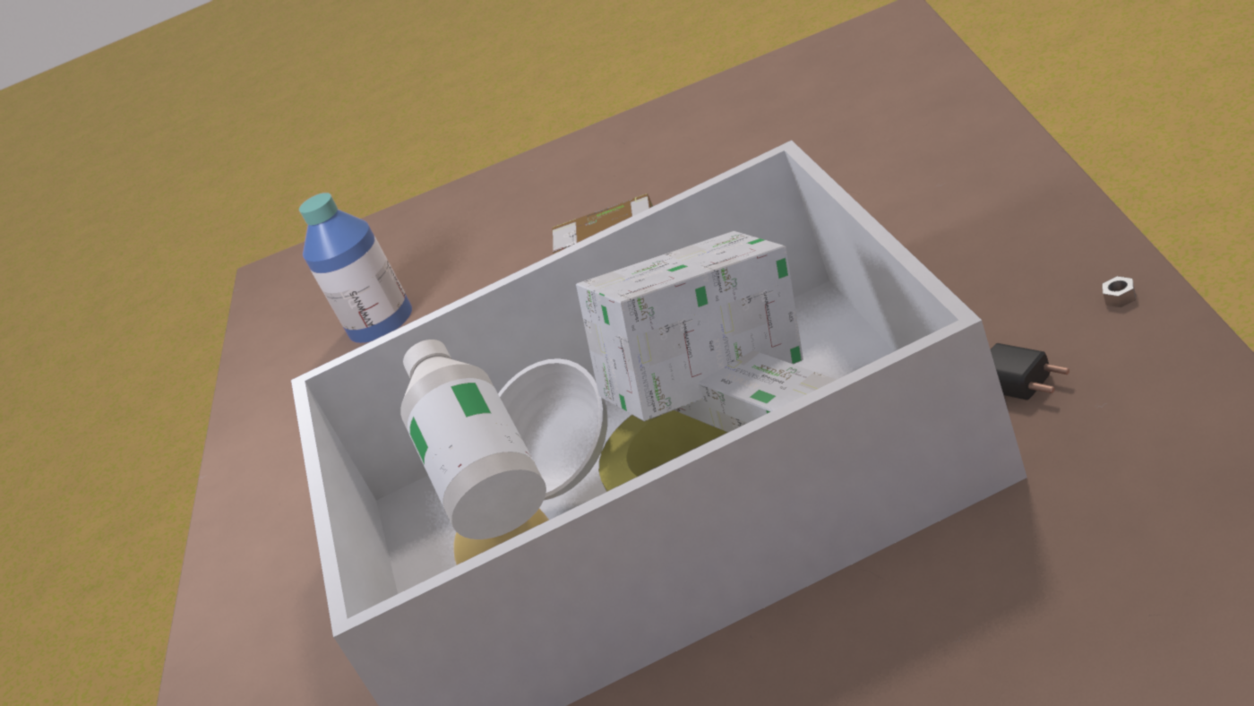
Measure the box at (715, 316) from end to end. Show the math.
True span ~ 13.6 cm
Opposite edges: (591, 358), (792, 291)
Span in the image = sqrt((792 - 591)**2 + (358 - 291)**2) = 212 px
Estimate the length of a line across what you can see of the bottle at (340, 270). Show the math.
True span ~ 6.3 cm
Opposite edges: (318, 283), (381, 248)
Span in the image = sqrt((381 - 318)**2 + (283 - 248)**2) = 72 px
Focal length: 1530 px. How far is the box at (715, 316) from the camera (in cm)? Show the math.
Depth = focal length * true span / span in the image = 1530 * 13.6 / 212 = 98.2 cm
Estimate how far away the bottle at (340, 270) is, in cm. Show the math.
Depth = focal length * true span / span in the image = 1530 * 6.3 / 72 = 133.9 cm
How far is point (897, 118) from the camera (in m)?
1.339
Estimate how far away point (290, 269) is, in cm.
154.5
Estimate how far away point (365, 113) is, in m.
3.972
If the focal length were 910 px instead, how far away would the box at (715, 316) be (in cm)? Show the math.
Depth = focal length * true span / span in the image = 910 * 13.6 / 212 = 58.4 cm
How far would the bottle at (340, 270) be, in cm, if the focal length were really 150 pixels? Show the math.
Depth = focal length * true span / span in the image = 150 * 6.3 / 72 = 13.1 cm
